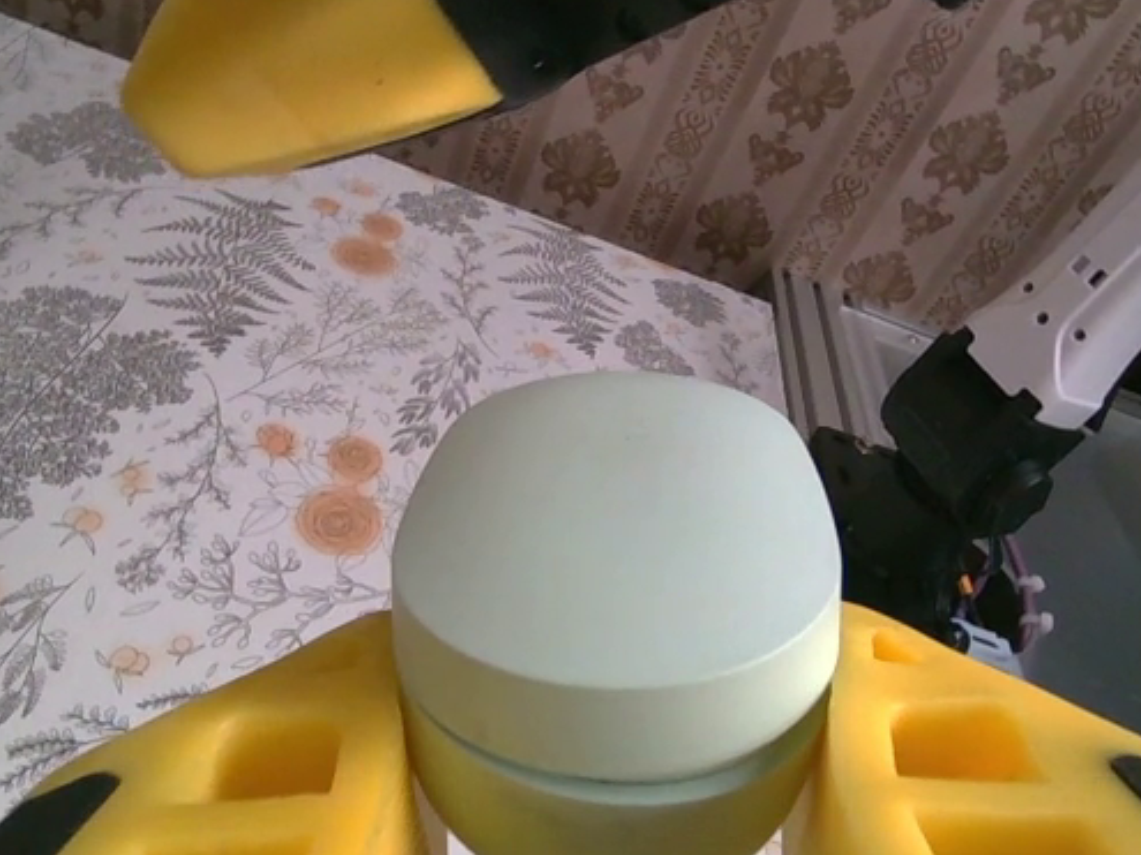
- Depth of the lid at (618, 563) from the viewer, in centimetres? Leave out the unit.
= 7.0
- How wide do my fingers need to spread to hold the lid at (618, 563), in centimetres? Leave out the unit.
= 3.6
